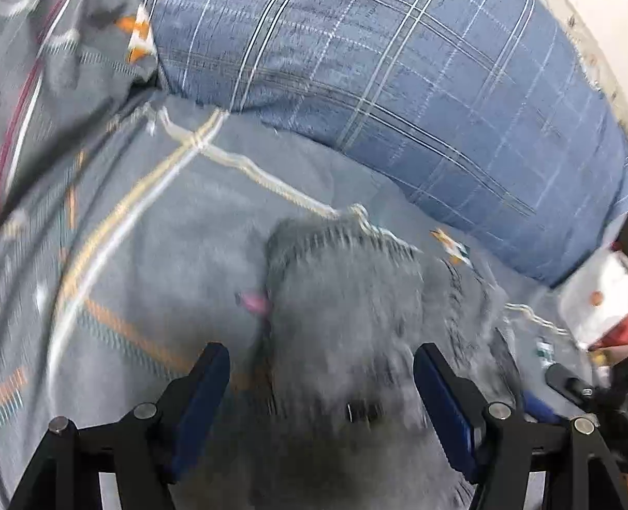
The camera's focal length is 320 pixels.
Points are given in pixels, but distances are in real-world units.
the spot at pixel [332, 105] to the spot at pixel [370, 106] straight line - 0.052 m
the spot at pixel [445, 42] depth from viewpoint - 0.347 m
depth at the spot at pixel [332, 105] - 0.389 m
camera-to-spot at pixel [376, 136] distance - 0.422 m
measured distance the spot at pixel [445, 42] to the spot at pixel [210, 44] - 0.318 m
